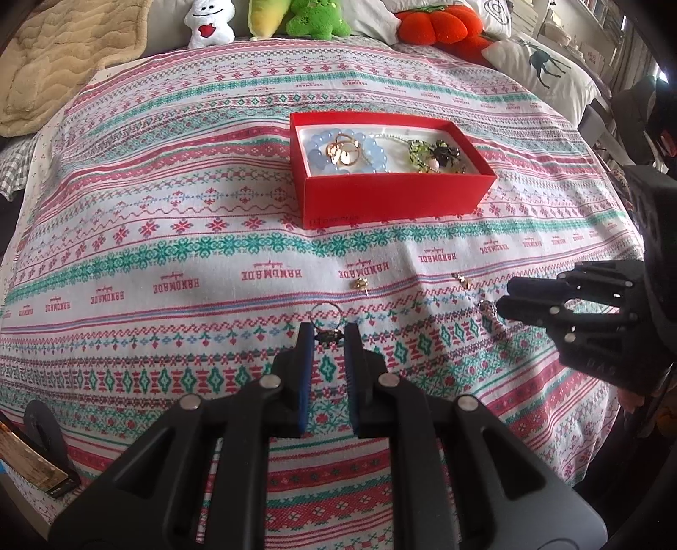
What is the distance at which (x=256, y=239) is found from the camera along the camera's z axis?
0.600ft

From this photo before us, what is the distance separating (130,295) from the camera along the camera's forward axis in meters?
0.156

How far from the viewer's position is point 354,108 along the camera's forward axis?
282 millimetres

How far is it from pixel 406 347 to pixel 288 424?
12.6 cm

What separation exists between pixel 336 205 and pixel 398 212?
6.0 cm

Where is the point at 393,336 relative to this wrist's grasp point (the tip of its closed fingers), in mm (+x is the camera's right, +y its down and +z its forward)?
(47, 15, 46)

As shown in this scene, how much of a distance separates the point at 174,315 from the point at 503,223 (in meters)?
0.326

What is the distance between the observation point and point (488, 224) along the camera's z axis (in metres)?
0.233

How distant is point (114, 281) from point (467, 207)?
32.5 centimetres

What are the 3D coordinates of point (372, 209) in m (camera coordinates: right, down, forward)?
(0.037, -0.046, 0.207)

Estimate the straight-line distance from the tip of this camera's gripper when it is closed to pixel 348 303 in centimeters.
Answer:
5.4

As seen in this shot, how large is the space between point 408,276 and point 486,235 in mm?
110

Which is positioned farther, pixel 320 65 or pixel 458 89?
pixel 458 89

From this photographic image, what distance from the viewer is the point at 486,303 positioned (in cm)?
19.3

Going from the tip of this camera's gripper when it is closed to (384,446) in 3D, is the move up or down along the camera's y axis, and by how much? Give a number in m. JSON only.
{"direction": "down", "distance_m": 0.074}

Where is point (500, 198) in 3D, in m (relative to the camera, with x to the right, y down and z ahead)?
(0.211, -0.082, 0.258)

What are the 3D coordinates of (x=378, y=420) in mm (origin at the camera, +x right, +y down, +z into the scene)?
(15, 45, 66)

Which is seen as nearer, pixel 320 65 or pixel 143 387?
pixel 143 387

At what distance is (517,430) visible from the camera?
125 mm

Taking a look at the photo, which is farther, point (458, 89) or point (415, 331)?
point (458, 89)

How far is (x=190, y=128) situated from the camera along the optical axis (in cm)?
24.3

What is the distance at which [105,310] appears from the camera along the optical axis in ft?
0.485

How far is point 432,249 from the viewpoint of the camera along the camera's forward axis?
212 millimetres

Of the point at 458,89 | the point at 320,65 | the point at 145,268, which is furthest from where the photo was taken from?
the point at 458,89

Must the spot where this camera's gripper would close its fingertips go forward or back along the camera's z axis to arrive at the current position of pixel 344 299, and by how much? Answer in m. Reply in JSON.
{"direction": "forward", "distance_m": 0.052}

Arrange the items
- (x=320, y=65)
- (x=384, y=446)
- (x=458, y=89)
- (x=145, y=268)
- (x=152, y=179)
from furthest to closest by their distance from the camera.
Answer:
(x=458, y=89), (x=320, y=65), (x=152, y=179), (x=145, y=268), (x=384, y=446)

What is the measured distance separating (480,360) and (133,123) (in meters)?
0.464
